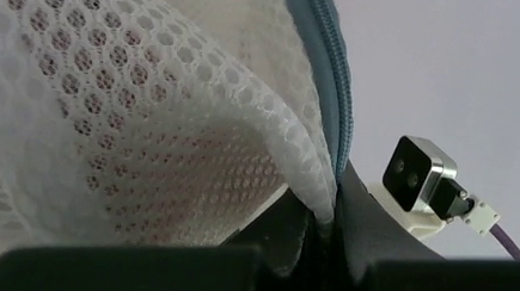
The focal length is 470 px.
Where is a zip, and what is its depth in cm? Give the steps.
Location: (330, 67)
Endpoints: (296, 30), (337, 18)
Size in pixels = sqrt((337 - 296)^2 + (30 - 18)^2) = 43 px
Real size ≈ 1.0 cm
Distance from the camera = focal length * real size / size in pixels = 470 * 1.0 / 43 = 10.9 cm
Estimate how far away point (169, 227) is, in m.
0.112
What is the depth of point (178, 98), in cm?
9.6
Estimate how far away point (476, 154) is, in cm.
83.5
